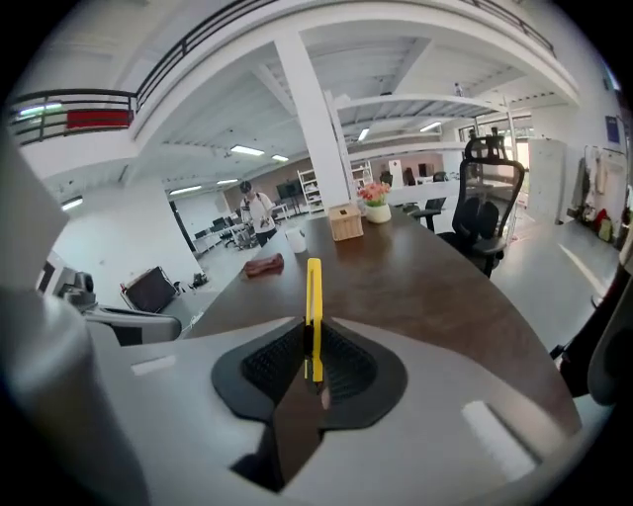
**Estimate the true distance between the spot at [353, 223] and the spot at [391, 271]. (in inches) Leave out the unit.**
9.8

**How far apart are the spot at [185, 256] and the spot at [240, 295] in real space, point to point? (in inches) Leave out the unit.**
131.5

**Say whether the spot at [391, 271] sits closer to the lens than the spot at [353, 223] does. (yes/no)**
yes

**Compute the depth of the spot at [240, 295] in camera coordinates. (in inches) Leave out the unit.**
17.0

